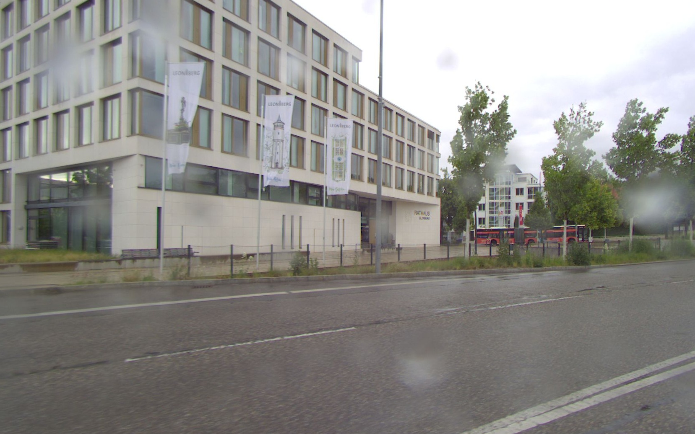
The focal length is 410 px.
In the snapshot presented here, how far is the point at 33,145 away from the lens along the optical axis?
108 feet

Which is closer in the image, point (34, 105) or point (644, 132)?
point (644, 132)

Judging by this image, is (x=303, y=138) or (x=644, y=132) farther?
(x=303, y=138)

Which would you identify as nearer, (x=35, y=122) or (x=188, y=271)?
(x=188, y=271)

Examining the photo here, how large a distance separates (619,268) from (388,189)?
3727 cm

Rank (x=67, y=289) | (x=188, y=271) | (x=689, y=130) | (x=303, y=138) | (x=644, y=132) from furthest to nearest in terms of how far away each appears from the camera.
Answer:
(x=303, y=138)
(x=689, y=130)
(x=644, y=132)
(x=188, y=271)
(x=67, y=289)

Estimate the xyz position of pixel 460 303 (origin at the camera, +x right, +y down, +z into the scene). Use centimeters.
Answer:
(216, 159, 772)

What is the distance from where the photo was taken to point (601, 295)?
8.41 metres

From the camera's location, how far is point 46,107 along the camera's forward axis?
31.3 meters

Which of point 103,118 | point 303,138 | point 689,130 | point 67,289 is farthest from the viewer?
point 303,138

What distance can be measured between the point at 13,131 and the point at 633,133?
43.2m

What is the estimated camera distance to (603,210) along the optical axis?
37.2 metres

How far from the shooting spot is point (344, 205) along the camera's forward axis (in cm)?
4444

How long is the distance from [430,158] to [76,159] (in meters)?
44.8

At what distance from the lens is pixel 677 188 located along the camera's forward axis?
21.7 meters

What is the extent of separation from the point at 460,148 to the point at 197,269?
935cm

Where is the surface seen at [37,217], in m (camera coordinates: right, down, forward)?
(-24.30, 0.08, 33.90)

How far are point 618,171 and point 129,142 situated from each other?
26617 millimetres

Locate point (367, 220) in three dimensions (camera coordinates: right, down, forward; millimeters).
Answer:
(2549, 459, 52430)

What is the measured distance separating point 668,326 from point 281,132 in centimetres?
1629

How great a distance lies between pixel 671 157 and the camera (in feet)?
70.9

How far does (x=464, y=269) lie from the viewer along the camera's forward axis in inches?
525

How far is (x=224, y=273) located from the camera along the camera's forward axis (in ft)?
38.3
